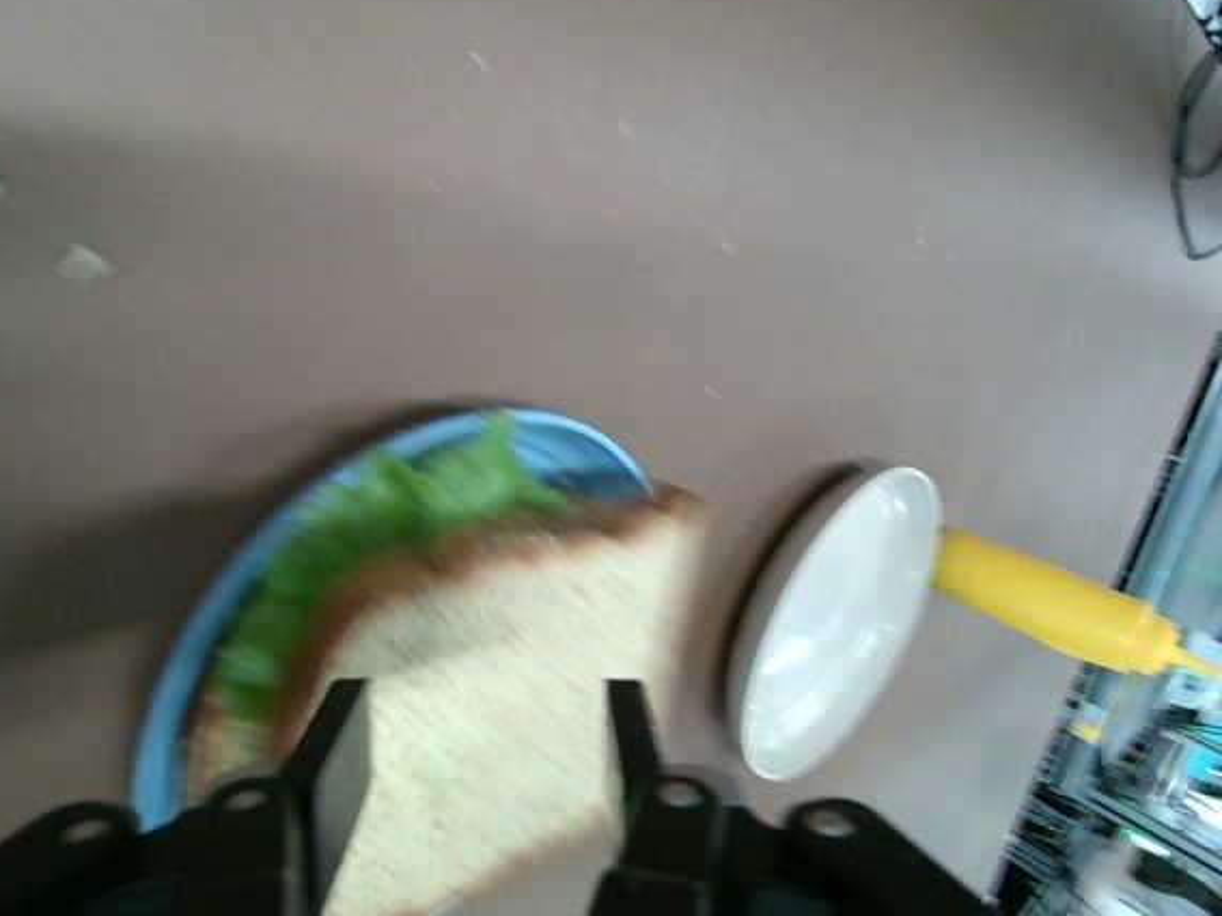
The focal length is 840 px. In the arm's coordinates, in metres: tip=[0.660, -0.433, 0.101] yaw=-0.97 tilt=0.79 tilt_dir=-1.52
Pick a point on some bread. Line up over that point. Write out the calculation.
Bread: at (485, 647)
Where the gripper would land: (296, 544)
Error right in the picture ≈ 0.033 m
Error up in the picture ≈ -0.033 m
Picture right, in the arm's axes = (cos(yaw), sin(yaw)) = (cos(-0.97), sin(-0.97)) = (0.565, -0.825)
Picture up, in the arm's axes = (-sin(yaw), cos(yaw)) = (0.825, 0.565)
Move = error right * picture right + error up * picture up = 0.033 * (0.565, -0.825) + (-0.033) * (0.825, 0.565) = (-0.009, -0.046) m
Target = tip + move = (0.660, -0.433) + (-0.009, -0.046) = (0.651, -0.479) m
Distance to move = sqrt((-0.009)^2 + (-0.046)^2) = 0.047 m
Already lined up (within 0.02 m)? 0.047 >= 0.02, so no
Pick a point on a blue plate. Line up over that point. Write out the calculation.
Blue plate: at (563, 451)
Where the gripper would land: (296, 544)
Error right in the picture ≈ 0.106 m
Error up in the picture ≈ -0.019 m (measured in the arm's xy plane; from this camera angle, the point appears above the landing spot)
Picture right, in the arm's axes = (cos(yaw), sin(yaw)) = (cos(-0.97), sin(-0.97)) = (0.565, -0.825)
Picture up, in the arm's axes = (-sin(yaw), cos(yaw)) = (0.825, 0.565)
Move = error right * picture right + error up * picture up = 0.106 * (0.565, -0.825) + (-0.019) * (0.825, 0.565) = (0.044, -0.098) m
Target = tip + move = (0.660, -0.433) + (0.044, -0.098) = (0.704, -0.531) m
Distance to move = sqrt(0.044^2 + (-0.098)^2) = 0.107 m
Already lined up (within 0.02 m)? 0.107 >= 0.02, so no
